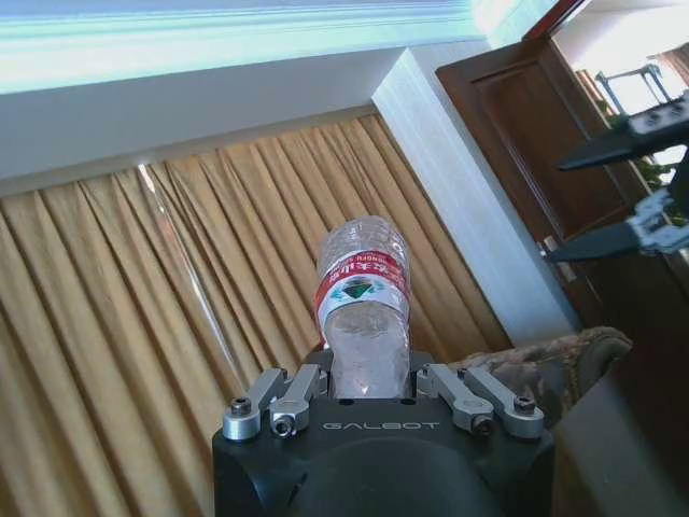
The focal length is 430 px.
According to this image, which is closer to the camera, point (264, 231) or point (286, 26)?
point (286, 26)

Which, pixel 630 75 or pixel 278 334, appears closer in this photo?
pixel 278 334

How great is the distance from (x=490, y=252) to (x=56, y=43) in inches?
83.64

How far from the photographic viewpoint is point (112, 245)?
6.874ft

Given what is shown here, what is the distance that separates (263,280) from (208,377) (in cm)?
60.8

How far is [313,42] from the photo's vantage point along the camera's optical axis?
1.979 m

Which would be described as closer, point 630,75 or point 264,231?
point 264,231

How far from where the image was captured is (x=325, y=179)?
2822 mm

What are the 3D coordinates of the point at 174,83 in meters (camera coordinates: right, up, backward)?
(-0.684, 0.721, -1.685)

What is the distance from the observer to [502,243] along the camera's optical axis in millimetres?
2252

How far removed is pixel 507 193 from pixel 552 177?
0.271 m

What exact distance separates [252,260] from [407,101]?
127.1 centimetres

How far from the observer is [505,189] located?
2.090 metres

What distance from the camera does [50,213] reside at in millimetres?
2023

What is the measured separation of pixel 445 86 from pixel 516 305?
1225 millimetres

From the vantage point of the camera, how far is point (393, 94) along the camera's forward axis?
8.193 ft

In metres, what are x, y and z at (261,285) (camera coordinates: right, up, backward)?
(-0.479, -0.124, -2.392)

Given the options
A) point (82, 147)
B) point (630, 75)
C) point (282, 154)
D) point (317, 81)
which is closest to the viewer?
point (82, 147)

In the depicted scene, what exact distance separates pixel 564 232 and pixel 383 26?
4.638 feet

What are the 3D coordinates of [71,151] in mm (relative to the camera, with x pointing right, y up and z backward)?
(-1165, 478, -1785)

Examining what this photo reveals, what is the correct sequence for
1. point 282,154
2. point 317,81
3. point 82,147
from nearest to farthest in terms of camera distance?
point 82,147 → point 317,81 → point 282,154

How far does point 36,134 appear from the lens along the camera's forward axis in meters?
1.586

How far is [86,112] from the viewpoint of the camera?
160.5cm
